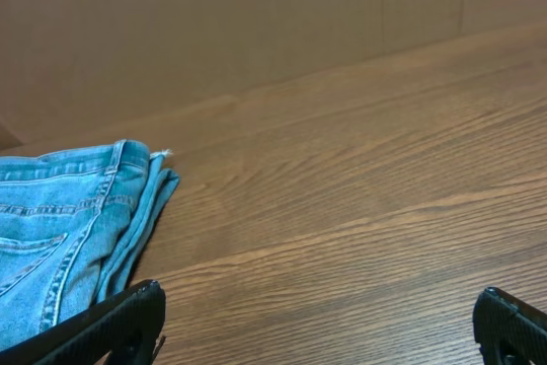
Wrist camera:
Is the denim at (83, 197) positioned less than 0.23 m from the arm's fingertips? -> no
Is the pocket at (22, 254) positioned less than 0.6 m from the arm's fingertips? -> yes
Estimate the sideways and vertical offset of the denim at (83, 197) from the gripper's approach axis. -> left: 0.244 m, down: 0.087 m
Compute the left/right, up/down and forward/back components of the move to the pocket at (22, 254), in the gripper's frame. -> left: 0.281 m, down: 0.123 m, forward: 0.174 m
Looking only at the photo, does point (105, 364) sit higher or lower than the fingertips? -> lower
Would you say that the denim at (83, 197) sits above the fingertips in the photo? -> yes
